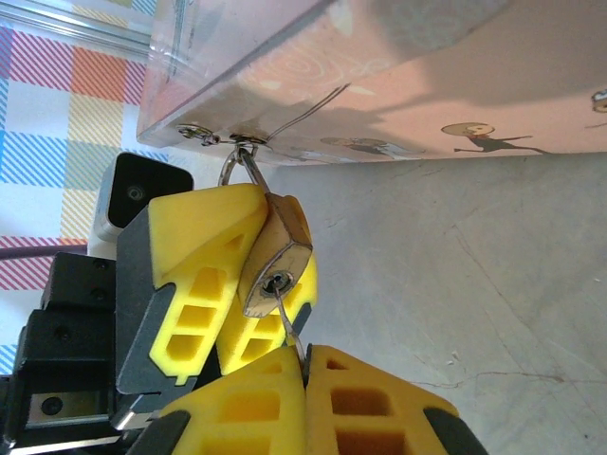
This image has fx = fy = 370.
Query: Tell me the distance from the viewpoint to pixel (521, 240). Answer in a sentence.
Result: Its depth is about 4.7 inches.
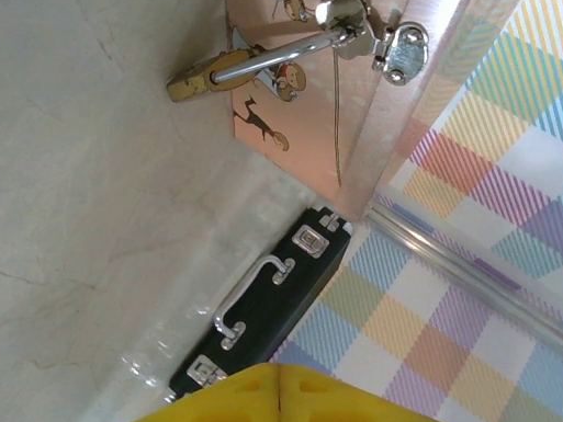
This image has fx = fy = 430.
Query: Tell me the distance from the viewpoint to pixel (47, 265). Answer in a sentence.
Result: Its depth is about 6.8 inches.
